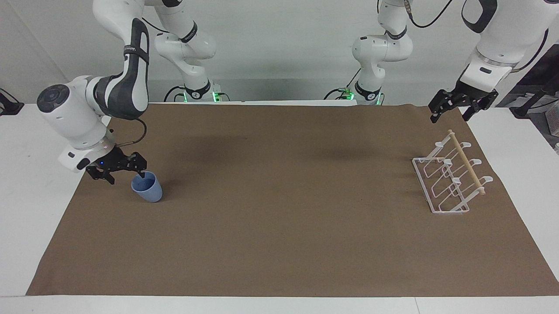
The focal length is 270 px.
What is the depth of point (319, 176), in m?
1.024
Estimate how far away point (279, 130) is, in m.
1.156
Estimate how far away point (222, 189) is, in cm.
98.5
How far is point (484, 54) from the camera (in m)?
0.557
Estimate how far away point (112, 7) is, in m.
0.651
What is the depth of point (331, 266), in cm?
83.5
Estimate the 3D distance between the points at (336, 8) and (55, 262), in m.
1.671
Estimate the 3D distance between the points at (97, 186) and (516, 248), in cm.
146.0
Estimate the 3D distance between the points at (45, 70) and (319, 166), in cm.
191.7
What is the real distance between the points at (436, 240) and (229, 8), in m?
1.485
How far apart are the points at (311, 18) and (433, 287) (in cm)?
142.7
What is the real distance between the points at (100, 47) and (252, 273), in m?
1.648
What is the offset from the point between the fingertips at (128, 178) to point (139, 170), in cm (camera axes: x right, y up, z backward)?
5.4, 2.7, 3.8
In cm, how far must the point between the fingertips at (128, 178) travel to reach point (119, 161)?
12.4
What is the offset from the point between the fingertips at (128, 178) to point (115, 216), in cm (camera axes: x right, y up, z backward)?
-8.8, -13.6, -7.5
